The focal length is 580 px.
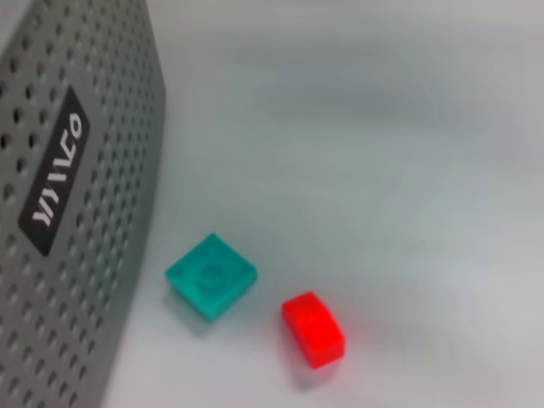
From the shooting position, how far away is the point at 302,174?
31.8 centimetres

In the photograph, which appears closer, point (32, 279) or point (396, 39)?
point (32, 279)

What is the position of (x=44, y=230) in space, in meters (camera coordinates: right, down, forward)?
(-0.071, 0.008, 0.185)

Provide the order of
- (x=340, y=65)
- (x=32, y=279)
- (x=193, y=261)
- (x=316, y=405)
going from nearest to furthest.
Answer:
1. (x=32, y=279)
2. (x=316, y=405)
3. (x=193, y=261)
4. (x=340, y=65)

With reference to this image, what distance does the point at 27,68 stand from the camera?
0.172 meters

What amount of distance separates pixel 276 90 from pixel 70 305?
20.2 centimetres

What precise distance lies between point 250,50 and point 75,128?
20.2 cm

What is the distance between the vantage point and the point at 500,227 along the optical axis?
289 millimetres

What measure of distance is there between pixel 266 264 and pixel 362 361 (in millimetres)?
66

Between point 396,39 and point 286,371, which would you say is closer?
point 286,371

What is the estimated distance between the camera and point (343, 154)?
1.066 ft

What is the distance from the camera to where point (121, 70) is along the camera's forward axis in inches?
10.02

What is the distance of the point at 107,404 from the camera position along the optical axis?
0.813 ft

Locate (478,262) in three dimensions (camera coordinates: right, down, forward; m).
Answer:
(0.097, 0.028, 0.278)

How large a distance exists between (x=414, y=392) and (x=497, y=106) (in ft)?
0.588

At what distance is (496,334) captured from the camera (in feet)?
0.839

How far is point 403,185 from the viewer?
0.309 meters

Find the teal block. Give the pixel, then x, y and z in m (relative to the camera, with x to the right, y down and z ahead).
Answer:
(212, 274), at (-0.028, 0.033, 0.275)
